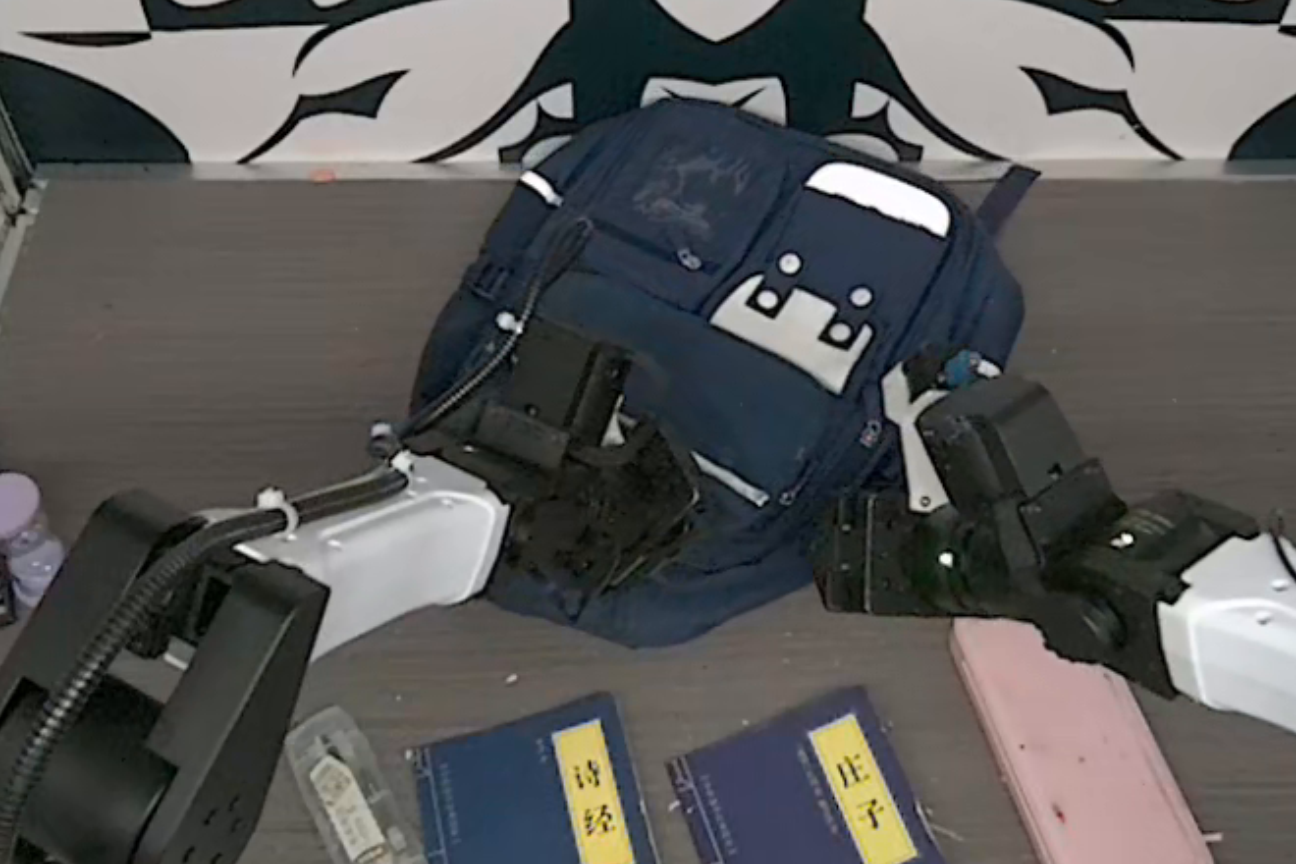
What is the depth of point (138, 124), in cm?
124.2
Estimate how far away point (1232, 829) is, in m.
0.89
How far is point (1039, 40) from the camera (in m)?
1.19
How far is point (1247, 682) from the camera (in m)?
0.59
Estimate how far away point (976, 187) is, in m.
1.24
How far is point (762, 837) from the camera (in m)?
0.88
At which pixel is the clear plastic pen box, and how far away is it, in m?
(379, 857), 0.866 m
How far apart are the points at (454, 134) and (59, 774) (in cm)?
82.7
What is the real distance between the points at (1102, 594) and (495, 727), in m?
0.43
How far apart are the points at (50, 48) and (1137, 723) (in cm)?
94.3
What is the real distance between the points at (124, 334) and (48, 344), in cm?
10.2
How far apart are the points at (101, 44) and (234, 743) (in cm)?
83.5
